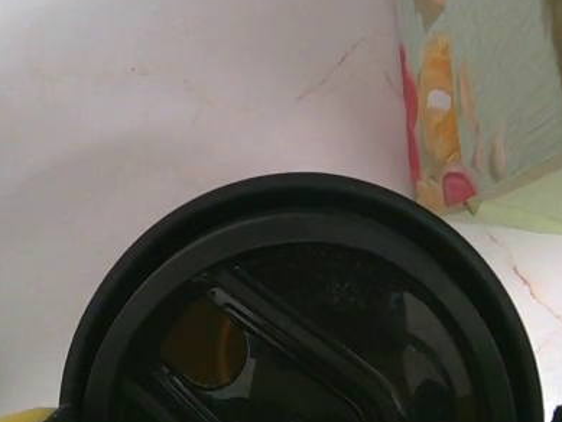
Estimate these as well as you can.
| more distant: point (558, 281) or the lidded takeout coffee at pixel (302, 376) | point (558, 281) |
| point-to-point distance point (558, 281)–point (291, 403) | 15 cm |
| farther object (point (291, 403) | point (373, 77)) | point (373, 77) |
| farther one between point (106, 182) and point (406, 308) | point (106, 182) |
